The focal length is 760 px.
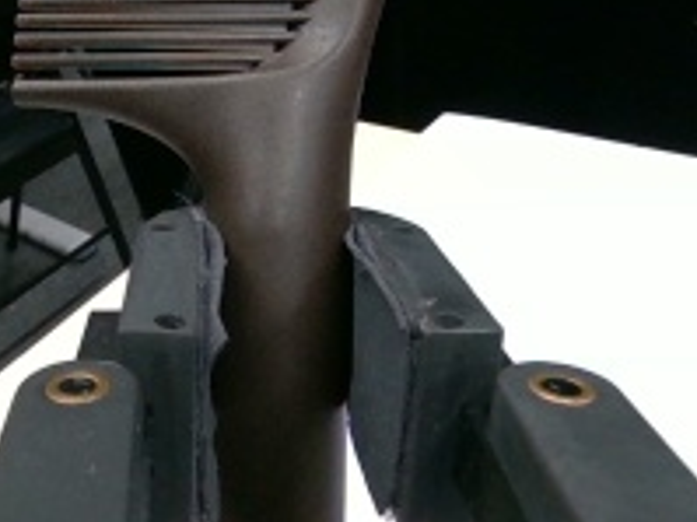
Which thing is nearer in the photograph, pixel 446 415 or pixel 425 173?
pixel 446 415

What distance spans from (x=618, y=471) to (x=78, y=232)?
1552mm

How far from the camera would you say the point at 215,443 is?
9.8 cm

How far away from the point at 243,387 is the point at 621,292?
32.2cm

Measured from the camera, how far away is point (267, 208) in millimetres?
96

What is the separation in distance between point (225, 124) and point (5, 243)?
1.591 m

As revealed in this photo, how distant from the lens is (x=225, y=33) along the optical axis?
0.096m

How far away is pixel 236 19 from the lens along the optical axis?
96mm

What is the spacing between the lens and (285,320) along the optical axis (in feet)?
0.319

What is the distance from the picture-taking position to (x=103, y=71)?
9.5 centimetres

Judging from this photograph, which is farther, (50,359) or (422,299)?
(50,359)

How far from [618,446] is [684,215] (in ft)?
1.312

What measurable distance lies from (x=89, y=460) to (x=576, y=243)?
385mm

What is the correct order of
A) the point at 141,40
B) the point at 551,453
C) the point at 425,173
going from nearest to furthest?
the point at 551,453 < the point at 141,40 < the point at 425,173

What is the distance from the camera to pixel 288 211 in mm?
96

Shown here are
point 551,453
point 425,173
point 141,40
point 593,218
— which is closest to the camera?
point 551,453

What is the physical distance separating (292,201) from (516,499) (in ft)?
0.144

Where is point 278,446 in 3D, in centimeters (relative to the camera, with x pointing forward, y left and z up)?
(9.8, 0.9, -2.4)

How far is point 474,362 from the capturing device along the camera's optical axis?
81mm

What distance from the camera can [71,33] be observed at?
0.095 meters

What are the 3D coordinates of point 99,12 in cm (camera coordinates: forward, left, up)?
(9.5, 3.2, 3.2)

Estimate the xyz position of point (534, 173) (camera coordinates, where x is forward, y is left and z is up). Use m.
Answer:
(0.474, -0.107, 0.052)

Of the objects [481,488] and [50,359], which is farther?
[50,359]
